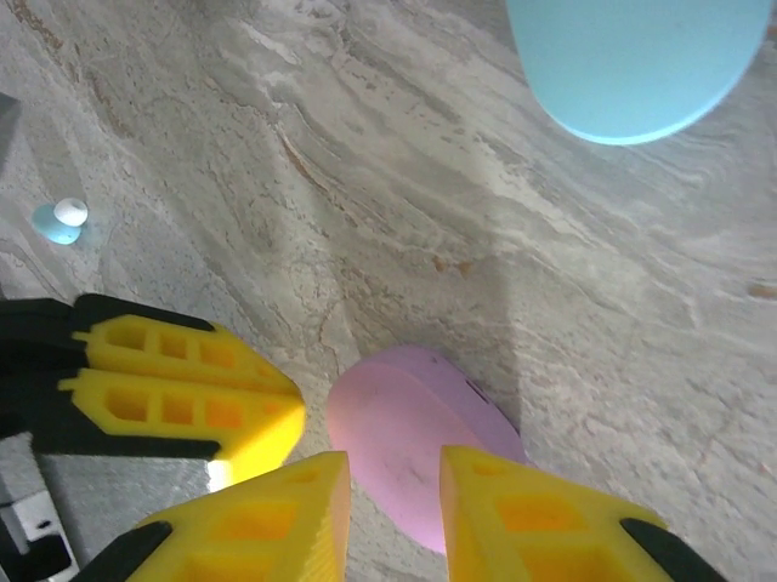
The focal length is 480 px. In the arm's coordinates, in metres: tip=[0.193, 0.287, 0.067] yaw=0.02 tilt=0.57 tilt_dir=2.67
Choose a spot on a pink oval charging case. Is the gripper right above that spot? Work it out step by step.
Pink oval charging case: pixel (403, 403)
Spot straight below the gripper: (452, 414)
Gap right in the image ≈ -0.012 m
Gap up in the image ≈ 0.001 m
Image right, in the arm's axes = (cos(yaw), sin(yaw)) = (cos(0.02), sin(0.02)) = (1.000, 0.020)
Image up, in the arm's axes = (-sin(yaw), cos(yaw)) = (-0.020, 1.000)
Move = gap right × image right + gap up × image up = -0.012 × (1.000, 0.020) + 0.001 × (-0.020, 1.000) = (-0.012, 0.001) m
Target = tip + move = (0.193, 0.287) + (-0.012, 0.001) = (0.181, 0.288) m
Distance to move = √((-0.012)² + 0.001²) = 0.012 m
Lined up (within 0.02 m)? 0.012 < 0.02, so yes
